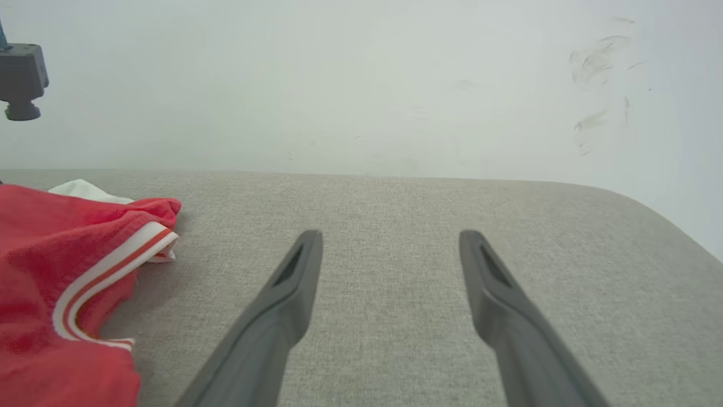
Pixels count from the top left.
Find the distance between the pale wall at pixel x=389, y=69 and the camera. 50.1 cm
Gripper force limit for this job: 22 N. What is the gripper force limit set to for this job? 22 N
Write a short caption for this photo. Robot gripper facing a red garment on a grey surface
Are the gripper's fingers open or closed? The gripper is open, with a clear gap between its two fingers.
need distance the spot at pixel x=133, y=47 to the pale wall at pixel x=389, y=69 36.1 cm
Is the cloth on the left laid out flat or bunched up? Bunched up
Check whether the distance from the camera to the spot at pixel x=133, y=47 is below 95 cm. yes
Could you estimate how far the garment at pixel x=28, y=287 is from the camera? 14.1 cm
